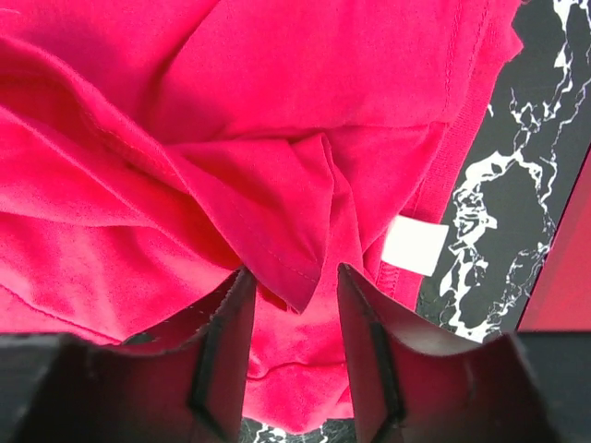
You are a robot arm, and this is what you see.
[INFO] the white neck tag at (x=415, y=245) depth estimate: 17.7 cm
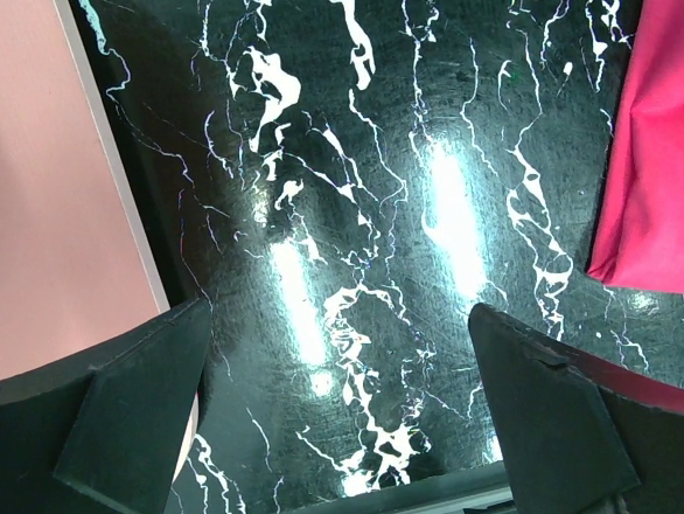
[INFO] the pink shelf at (x=41, y=182) depth estimate: 24.6 cm
